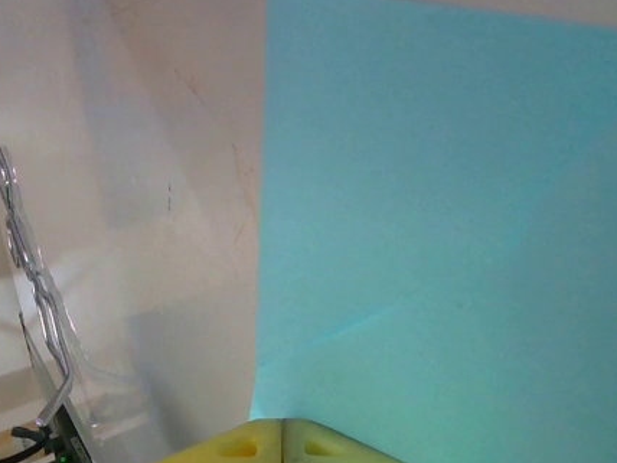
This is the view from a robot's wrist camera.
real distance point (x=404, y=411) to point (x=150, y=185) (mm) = 93
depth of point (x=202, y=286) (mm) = 130
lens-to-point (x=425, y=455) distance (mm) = 75
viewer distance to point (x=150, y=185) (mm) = 144
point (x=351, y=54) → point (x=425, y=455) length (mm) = 53
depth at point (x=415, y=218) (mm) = 67
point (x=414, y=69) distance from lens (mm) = 62
